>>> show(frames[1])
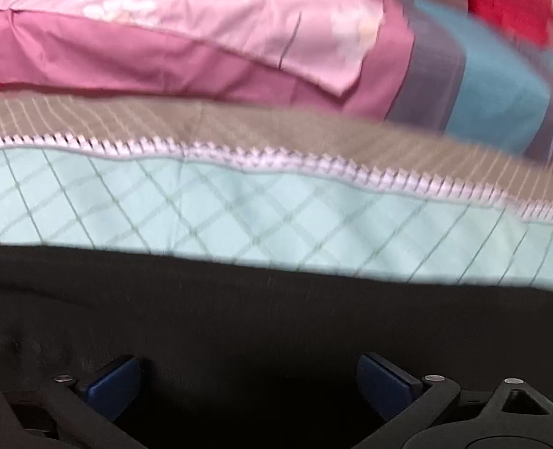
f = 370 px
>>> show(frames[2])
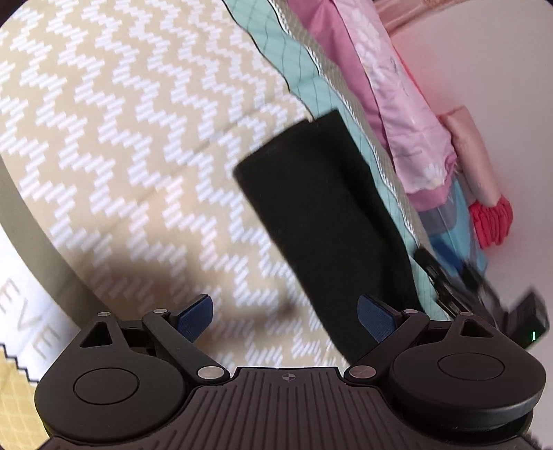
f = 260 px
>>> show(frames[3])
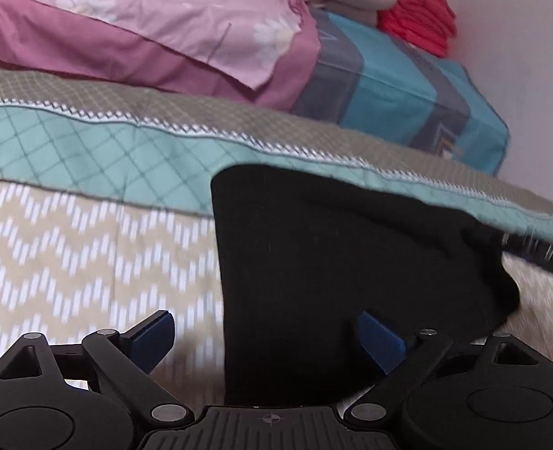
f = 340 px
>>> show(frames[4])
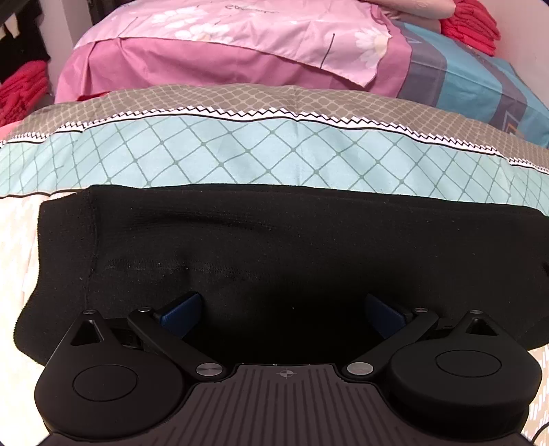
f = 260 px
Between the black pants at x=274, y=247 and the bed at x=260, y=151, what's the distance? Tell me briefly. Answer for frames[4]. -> Around 91 mm, point to point.
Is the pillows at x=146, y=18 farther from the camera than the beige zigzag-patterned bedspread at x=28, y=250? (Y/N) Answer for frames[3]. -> Y
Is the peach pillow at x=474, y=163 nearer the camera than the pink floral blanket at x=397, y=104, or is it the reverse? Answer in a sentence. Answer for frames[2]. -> I'd say the pink floral blanket.
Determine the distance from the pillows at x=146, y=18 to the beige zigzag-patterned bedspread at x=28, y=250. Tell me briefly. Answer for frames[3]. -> approx 636 mm
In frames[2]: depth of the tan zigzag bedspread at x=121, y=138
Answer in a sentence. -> That's 139 mm.
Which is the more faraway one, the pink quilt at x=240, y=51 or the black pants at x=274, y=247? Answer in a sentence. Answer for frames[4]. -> The pink quilt sits farther back.
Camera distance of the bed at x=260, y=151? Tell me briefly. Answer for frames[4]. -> 201 mm.
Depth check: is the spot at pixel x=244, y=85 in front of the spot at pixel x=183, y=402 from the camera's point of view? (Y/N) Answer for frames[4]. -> N
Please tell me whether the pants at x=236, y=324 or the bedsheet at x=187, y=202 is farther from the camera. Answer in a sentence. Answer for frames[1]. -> The bedsheet sits farther back.
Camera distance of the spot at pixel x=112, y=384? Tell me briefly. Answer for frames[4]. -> Depth: 45 mm.
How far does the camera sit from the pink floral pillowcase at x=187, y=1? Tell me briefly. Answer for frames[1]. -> About 584 mm.
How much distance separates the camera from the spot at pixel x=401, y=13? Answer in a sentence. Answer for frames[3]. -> I'd estimate 1052 mm.
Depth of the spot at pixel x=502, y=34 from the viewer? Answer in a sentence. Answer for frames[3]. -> It's 965 mm away.
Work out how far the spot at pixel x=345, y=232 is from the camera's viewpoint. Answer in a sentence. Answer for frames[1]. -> It's roughly 222 mm from the lens.
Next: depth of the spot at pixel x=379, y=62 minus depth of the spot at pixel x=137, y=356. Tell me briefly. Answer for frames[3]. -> Roughly 696 mm farther from the camera.
